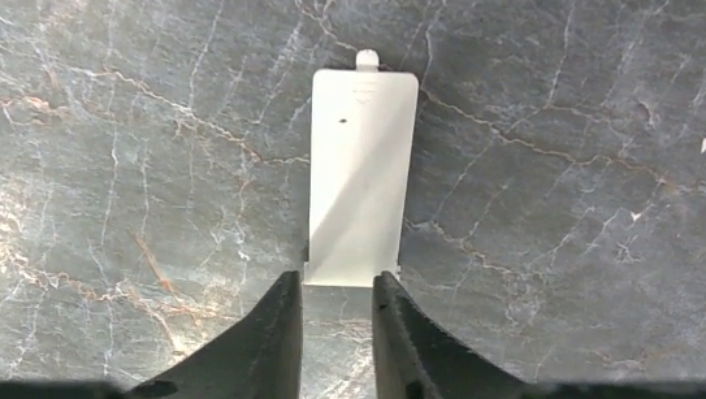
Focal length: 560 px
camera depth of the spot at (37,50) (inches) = 5.0
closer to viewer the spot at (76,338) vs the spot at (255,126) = spot at (255,126)
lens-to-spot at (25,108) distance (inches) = 5.2
